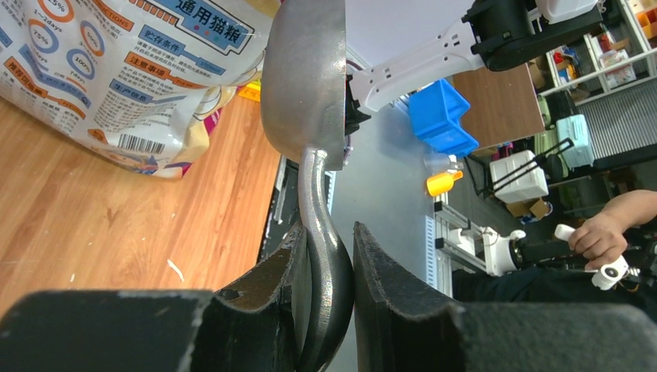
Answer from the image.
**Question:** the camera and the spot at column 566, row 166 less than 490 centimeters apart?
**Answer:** yes

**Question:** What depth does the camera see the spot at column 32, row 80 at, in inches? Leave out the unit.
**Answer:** 11.0

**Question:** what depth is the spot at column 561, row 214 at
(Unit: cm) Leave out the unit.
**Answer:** 411.7

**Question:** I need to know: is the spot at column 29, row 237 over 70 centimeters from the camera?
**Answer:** no

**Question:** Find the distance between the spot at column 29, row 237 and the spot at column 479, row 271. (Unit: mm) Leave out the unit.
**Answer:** 1038

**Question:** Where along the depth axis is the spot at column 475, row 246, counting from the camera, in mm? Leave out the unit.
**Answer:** 1042

